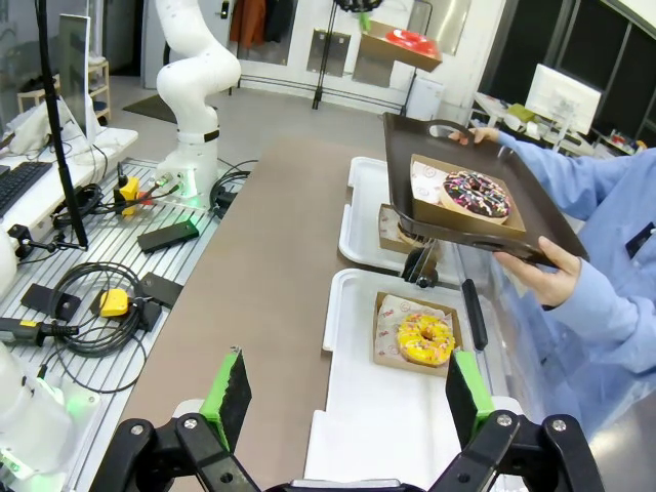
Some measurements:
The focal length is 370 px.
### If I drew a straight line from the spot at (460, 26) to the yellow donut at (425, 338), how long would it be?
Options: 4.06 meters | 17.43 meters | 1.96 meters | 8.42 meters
4.06 meters

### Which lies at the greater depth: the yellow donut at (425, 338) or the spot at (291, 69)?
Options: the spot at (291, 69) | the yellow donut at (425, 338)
the spot at (291, 69)

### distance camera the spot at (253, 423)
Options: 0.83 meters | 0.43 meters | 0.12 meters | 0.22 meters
0.43 meters

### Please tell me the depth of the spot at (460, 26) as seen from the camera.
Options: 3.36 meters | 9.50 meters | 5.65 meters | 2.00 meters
3.36 meters

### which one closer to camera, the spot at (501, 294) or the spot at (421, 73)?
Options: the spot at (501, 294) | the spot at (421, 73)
the spot at (501, 294)

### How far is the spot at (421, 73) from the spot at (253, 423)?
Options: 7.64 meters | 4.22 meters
4.22 meters

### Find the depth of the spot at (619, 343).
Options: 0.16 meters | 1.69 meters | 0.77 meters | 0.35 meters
0.35 meters

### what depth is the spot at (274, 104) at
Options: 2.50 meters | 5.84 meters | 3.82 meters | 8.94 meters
3.82 meters

